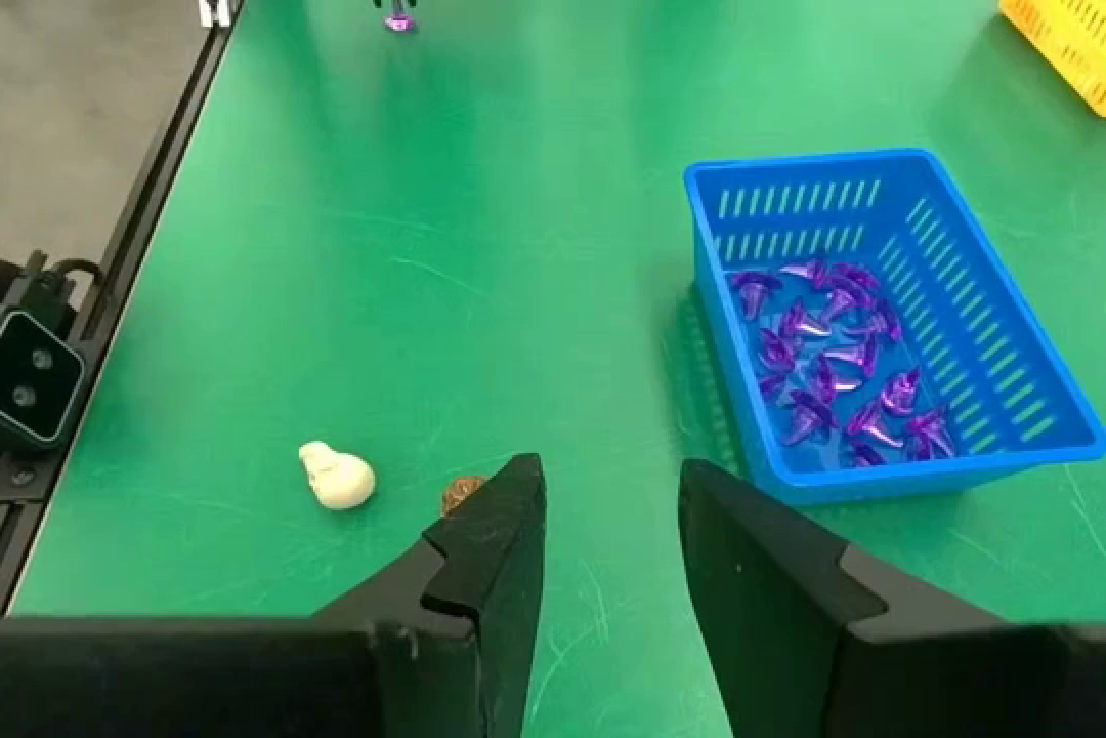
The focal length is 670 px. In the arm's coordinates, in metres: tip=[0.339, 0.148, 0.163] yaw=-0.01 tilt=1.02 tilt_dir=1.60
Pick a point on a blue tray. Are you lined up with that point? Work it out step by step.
Blue tray: pixel (896, 326)
Where the gripper would land if lowered straight down: (611, 690)
Offset right in the picture ≈ 0.138 m
Offset up in the picture ≈ 0.153 m
Picture right, in the arm's axes = (cos(yaw), sin(yaw)) = (cos(-0.01), sin(-0.01)) = (1.000, -0.010)
Picture up, in the arm's axes = (-sin(yaw), cos(yaw)) = (0.010, 1.000)
Move = offset right × picture right + offset up × picture up = 0.138 × (1.000, -0.010) + 0.153 × (0.010, 1.000) = (0.140, 0.152) m
New position = tip + move = (0.339, 0.148) + (0.140, 0.152) = (0.479, 0.300) m
Distance to move = √(0.140² + 0.152²) = 0.207 m
Lined up (within 0.02 m)? 0.207 ≥ 0.02, so no
